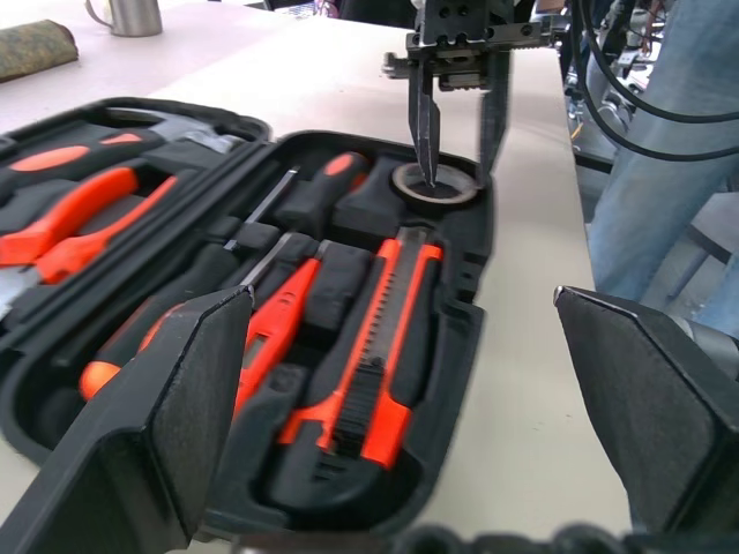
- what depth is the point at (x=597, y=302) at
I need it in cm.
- 8.6 cm
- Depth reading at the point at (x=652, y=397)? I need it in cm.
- 6.8 cm
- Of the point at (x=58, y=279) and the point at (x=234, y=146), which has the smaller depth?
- the point at (x=58, y=279)
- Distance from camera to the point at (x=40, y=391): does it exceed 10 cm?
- yes
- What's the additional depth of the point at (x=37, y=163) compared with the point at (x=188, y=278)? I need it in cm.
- 6.3 cm
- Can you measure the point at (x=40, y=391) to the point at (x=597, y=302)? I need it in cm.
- 15.8 cm
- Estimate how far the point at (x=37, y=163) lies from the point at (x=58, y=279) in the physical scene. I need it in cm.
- 10.5 cm
